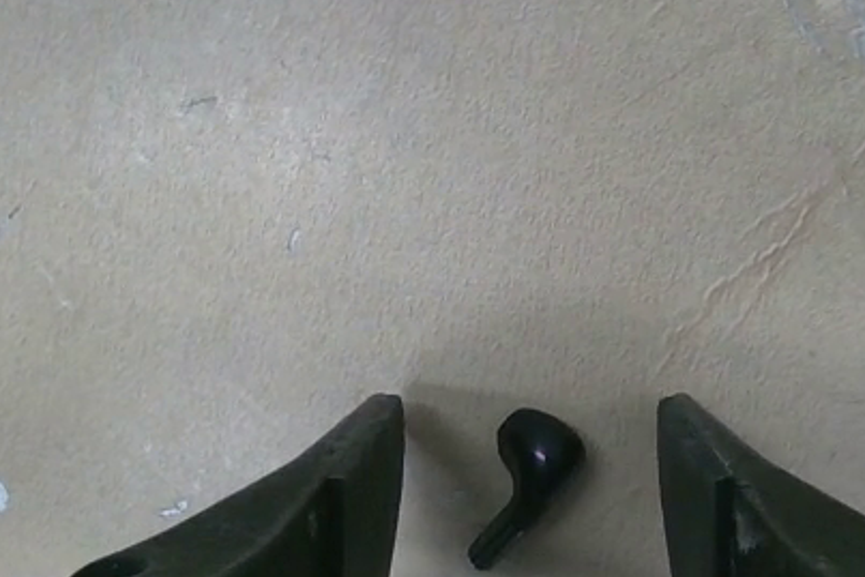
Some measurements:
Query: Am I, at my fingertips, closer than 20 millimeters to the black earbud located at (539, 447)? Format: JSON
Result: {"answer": true}
